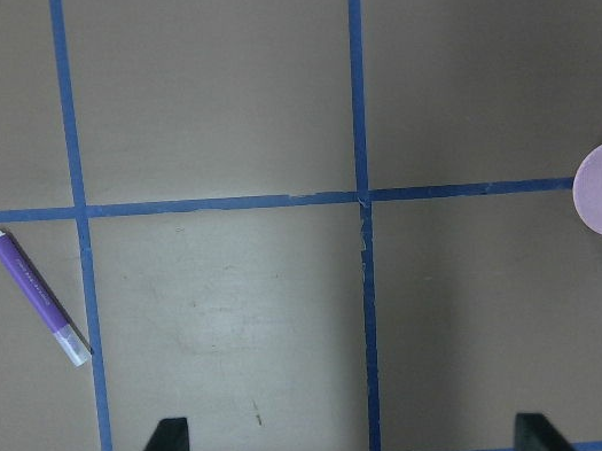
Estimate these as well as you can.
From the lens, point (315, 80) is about 17.4 inches away.
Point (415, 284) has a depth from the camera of 18.1 inches.
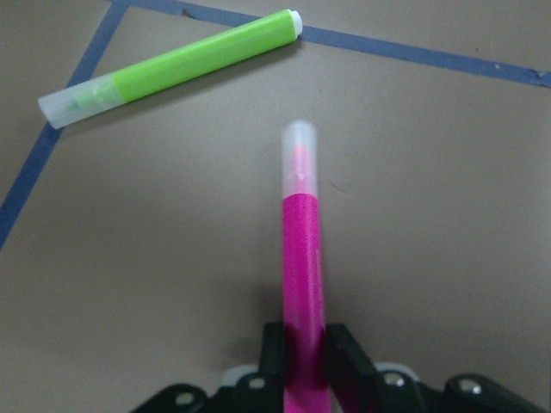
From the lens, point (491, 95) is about 7.8 inches away.
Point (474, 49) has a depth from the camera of 8.2 inches.
